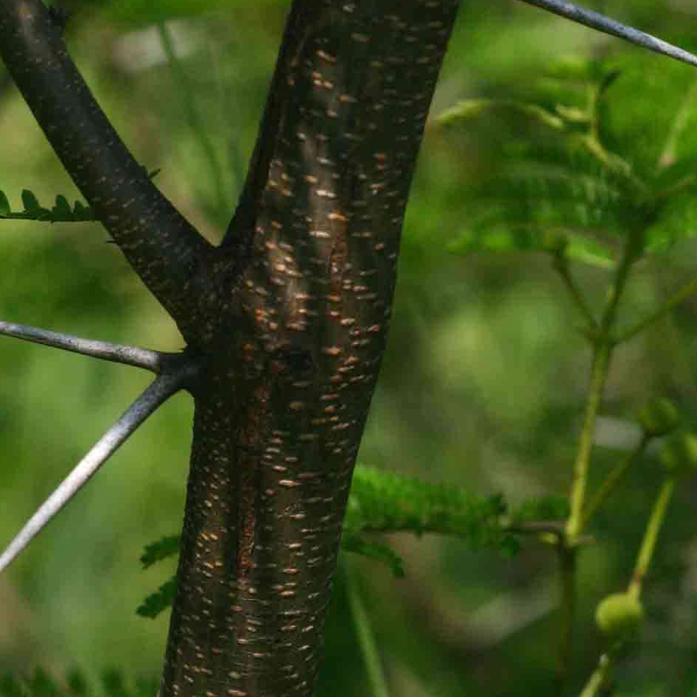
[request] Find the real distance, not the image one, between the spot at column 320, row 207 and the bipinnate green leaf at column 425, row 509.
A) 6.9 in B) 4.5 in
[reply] B)
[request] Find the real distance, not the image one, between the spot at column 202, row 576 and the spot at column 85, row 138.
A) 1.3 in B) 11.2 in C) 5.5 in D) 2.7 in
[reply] D)
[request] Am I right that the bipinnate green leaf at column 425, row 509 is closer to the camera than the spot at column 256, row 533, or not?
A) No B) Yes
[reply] A)
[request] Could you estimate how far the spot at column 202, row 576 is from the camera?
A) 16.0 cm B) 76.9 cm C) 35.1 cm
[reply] C)
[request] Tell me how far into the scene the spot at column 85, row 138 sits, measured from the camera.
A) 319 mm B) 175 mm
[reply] A)
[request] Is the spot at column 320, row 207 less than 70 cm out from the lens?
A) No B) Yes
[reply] B)
